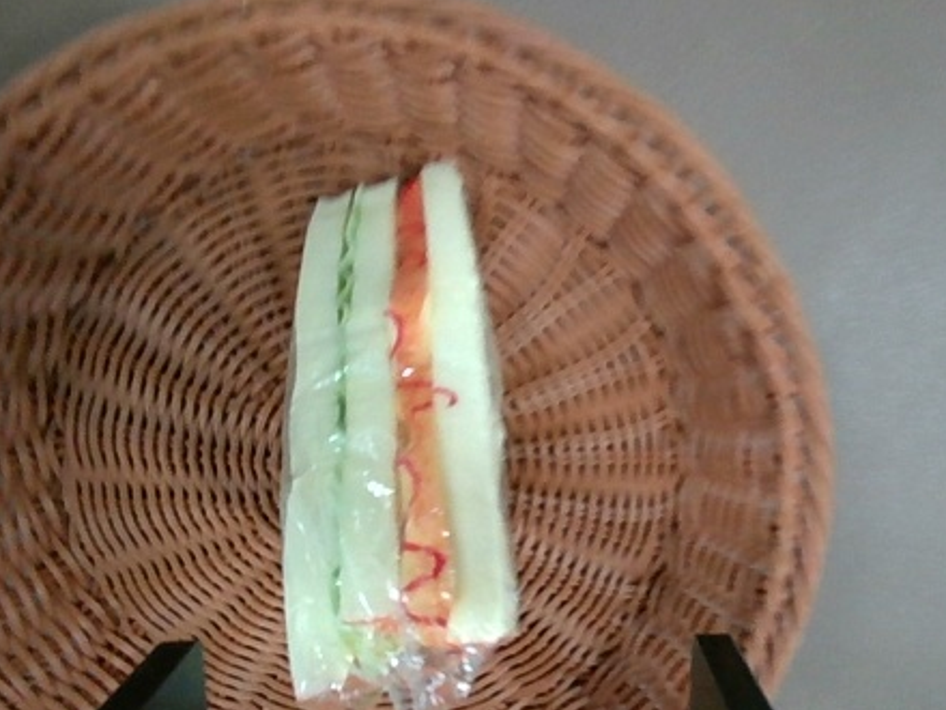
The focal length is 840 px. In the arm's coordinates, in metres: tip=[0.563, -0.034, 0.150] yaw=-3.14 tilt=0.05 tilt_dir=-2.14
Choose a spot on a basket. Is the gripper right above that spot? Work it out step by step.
Basket: pixel (87, 384)
Spot straight below the gripper: (512, 561)
Offset right in the image ≈ -0.146 m
Offset up in the image ≈ 0.036 m
Image right, in the arm's axes = (cos(yaw), sin(yaw)) = (cos(-3.14), sin(-3.14)) = (-1.000, -0.002)
Image up, in the arm's axes = (-sin(yaw), cos(yaw)) = (0.002, -1.000)
Move = offset right * image right + offset up * image up = -0.146 * (-1.000, -0.002) + 0.036 * (0.002, -1.000) = (0.146, -0.036) m
Goal = tip + move = (0.563, -0.034) + (0.146, -0.036) = (0.709, -0.070) m
Distance to move = sqrt(0.146^2 + (-0.036)^2) = 0.150 m
Lined up (within 0.02 m)? 0.150 >= 0.02, so no
